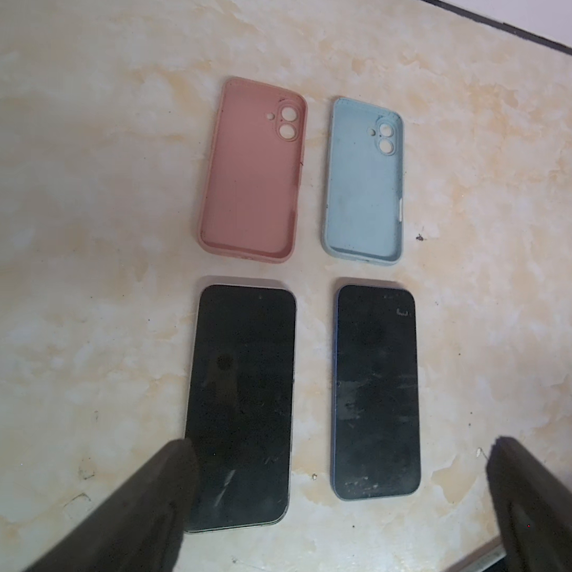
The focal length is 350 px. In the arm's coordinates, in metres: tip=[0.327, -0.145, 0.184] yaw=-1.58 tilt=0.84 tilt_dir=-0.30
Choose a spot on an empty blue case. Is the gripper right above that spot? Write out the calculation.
Empty blue case: at (365, 178)
Going straight down, the gripper lands at: (260, 418)
Gap right in the picture ≈ 0.085 m
Gap up in the picture ≈ 0.194 m
Picture right, in the arm's axes = (cos(yaw), sin(yaw)) = (cos(-1.58), sin(-1.58)) = (-0.009, -1.000)
Picture up, in the arm's axes = (-sin(yaw), cos(yaw)) = (1.000, -0.009)
Move = gap right · picture right + gap up · picture up = 0.085 · (-0.009, -1.000) + 0.194 · (1.000, -0.009) = (0.193, -0.087) m
Target = tip + move = (0.327, -0.145) + (0.193, -0.087) = (0.520, -0.232) m
Distance to move = √(0.193² + (-0.087)²) = 0.212 m
Lined up (within 0.02 m)? 0.212 ≥ 0.02, so no
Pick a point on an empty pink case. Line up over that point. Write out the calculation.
Empty pink case: at (252, 170)
Going straight down, the gripper lands at: (260, 418)
Gap right in the picture ≈ -0.019 m
Gap up in the picture ≈ 0.181 m
Picture right, in the arm's axes = (cos(yaw), sin(yaw)) = (cos(-1.58), sin(-1.58)) = (-0.009, -1.000)
Picture up, in the arm's axes = (-sin(yaw), cos(yaw)) = (1.000, -0.009)
Move = gap right · picture right + gap up · picture up = -0.019 · (-0.009, -1.000) + 0.181 · (1.000, -0.009) = (0.181, 0.017) m
Target = tip + move = (0.327, -0.145) + (0.181, 0.017) = (0.508, -0.128) m
Distance to move = √(0.181² + 0.017²) = 0.182 m
Lined up to begin with (within 0.02 m)? 0.182 ≥ 0.02, so no
